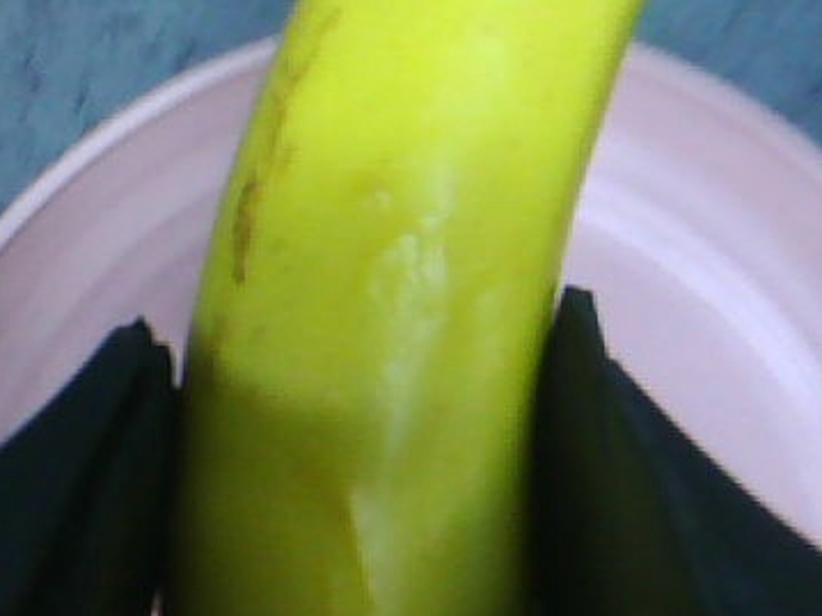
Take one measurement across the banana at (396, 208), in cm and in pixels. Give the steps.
Actual span ≈ 3.5 cm
Edge pixels: (232, 177), (564, 240)
Span in pixels = √((564 - 232)² + (240 - 177)²) = 338 px
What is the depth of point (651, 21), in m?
0.24
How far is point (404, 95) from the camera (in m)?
0.11
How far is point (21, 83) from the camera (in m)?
0.21
